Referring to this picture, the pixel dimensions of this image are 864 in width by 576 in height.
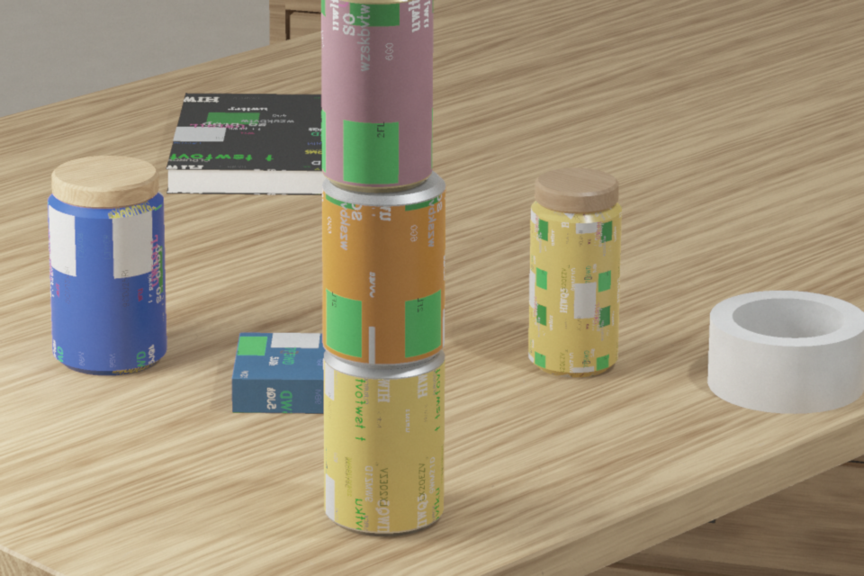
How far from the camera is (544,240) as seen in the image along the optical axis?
2.46m

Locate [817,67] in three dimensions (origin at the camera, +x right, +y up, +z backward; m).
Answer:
(0.334, 0.191, -3.177)

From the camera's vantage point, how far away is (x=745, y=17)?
10.892ft

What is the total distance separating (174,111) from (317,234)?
1.083 feet

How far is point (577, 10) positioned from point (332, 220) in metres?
1.19

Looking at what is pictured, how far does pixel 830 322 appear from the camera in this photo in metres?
2.49

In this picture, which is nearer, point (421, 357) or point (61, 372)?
point (421, 357)

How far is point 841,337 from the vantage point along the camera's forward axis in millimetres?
2432

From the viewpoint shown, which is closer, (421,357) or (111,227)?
(421,357)

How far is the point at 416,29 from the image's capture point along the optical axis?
2143 mm

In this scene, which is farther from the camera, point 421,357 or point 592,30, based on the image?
point 592,30

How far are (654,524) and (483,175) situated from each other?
25.60 inches

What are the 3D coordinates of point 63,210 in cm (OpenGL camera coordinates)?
(-24.7, 5.2, -245.5)

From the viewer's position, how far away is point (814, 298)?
8.209 ft

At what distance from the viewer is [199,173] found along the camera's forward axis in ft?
9.33

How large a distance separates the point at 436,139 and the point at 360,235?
0.81 meters

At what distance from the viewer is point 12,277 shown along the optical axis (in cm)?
266.9
